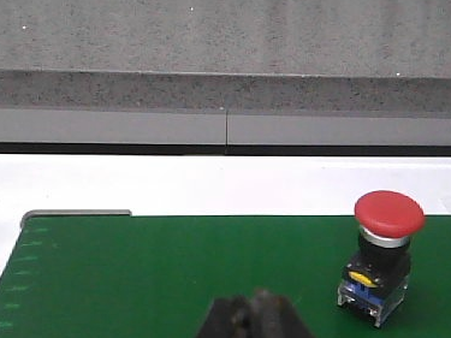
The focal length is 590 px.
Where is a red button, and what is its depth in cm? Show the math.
Location: (390, 214)
Endpoints: (355, 214), (423, 214)
Span in the image = 423 - 355 = 68 px
Physical span ≈ 3.8 cm
Depth = focal length × physical span / span in the image = 590 × 3.8 / 68 = 33.0 cm
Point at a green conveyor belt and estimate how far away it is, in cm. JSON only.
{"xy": [101, 300], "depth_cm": 37.0}
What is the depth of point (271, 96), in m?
0.598
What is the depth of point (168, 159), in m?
0.633
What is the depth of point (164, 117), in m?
0.615
